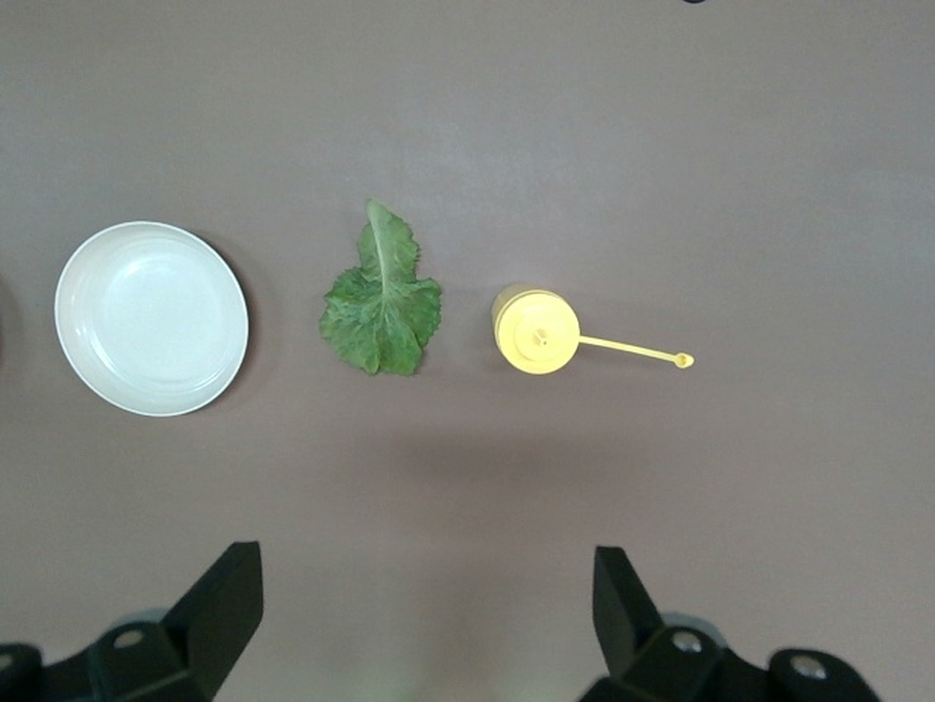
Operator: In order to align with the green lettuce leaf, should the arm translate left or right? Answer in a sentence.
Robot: Relative to the gripper, the green lettuce leaf is on the left.
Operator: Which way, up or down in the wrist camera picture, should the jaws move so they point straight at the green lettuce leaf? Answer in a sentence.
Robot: In the wrist camera image, pointing straight at the green lettuce leaf requires the gripper to move up.
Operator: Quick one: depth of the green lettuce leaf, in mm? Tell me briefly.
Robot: The green lettuce leaf sits 571 millimeters from the camera.
